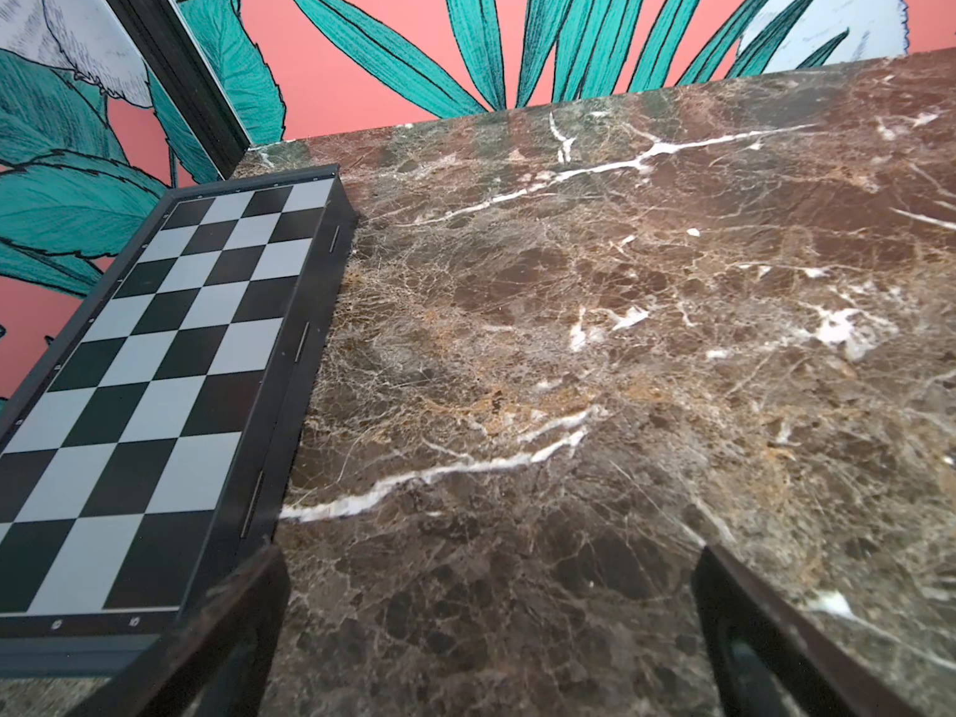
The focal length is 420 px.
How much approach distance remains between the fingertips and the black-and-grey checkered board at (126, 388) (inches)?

3.7 inches

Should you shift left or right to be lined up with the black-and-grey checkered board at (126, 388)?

Left

